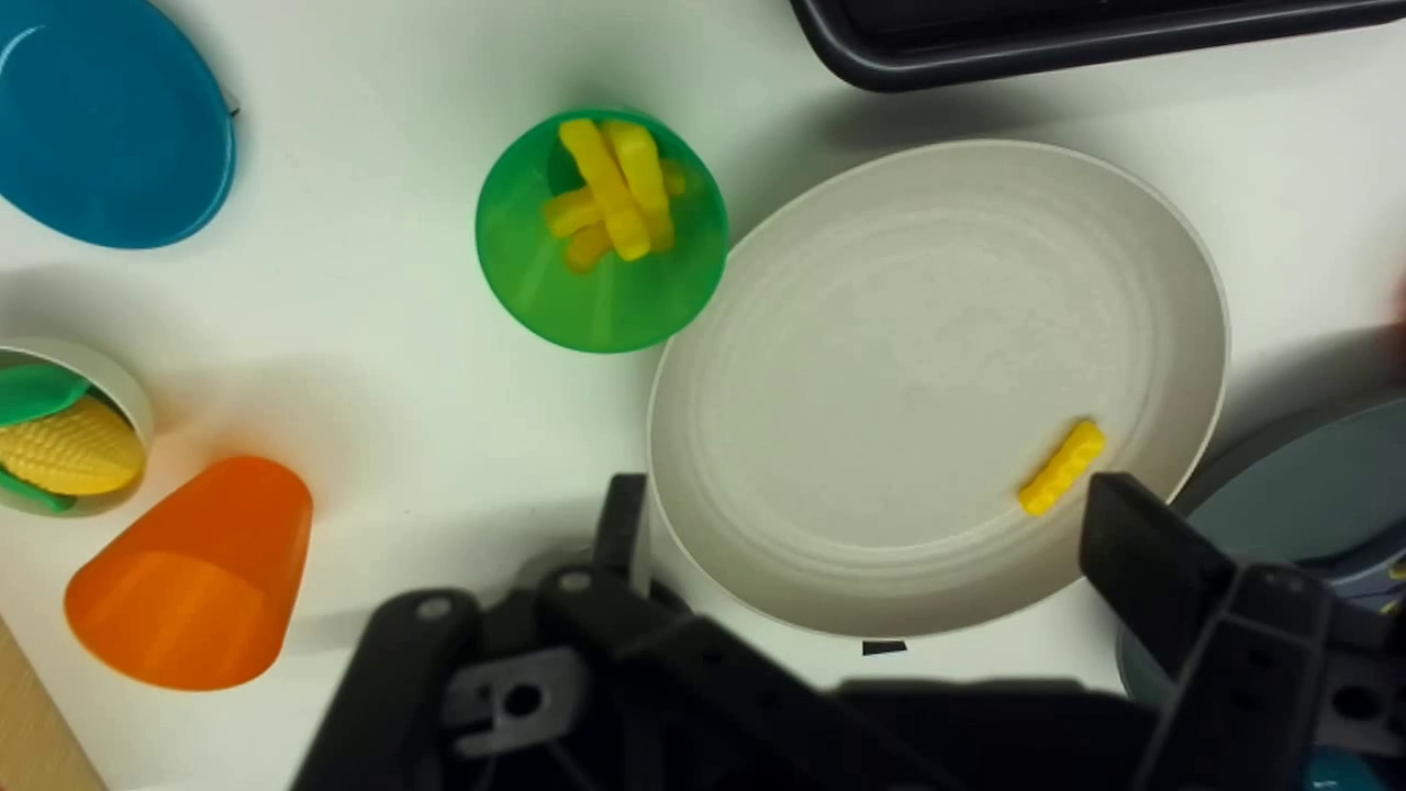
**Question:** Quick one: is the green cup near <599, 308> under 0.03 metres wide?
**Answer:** no

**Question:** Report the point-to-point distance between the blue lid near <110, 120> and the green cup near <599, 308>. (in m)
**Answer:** 0.187 metres

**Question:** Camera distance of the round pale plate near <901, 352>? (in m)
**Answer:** 0.359 metres

